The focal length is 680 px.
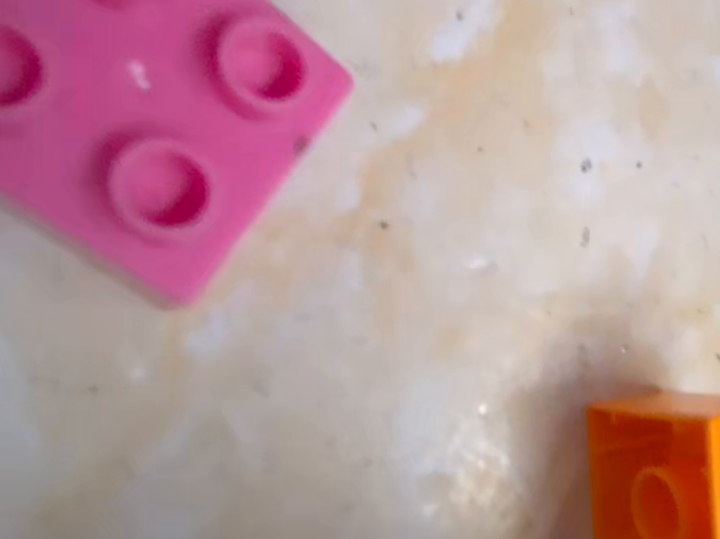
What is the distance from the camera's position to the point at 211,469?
97 mm

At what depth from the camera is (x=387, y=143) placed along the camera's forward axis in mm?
107

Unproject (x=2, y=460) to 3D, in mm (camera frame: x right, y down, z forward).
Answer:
(-37, 20, 92)

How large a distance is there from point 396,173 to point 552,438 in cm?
4.8

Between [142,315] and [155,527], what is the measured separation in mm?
25

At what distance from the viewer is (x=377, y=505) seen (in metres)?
0.10

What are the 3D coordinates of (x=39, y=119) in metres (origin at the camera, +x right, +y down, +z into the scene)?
(-0.028, -0.013, 0.078)

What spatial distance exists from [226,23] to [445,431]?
0.06 m

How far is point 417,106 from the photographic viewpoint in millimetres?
110

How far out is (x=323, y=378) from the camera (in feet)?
0.33

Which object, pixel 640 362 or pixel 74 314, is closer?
pixel 74 314

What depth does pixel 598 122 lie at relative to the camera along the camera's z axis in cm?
11.9

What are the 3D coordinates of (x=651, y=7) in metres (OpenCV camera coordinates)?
(0.056, -0.049, 0.125)

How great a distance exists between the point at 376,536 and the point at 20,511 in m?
0.04

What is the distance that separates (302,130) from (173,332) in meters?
0.03

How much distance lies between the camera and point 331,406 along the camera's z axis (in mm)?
102

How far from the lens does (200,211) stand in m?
0.08

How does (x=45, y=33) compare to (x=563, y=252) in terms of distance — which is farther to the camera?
(x=563, y=252)

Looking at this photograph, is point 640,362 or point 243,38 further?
point 640,362

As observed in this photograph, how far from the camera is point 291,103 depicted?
8.0 cm

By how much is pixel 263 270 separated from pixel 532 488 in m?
0.05
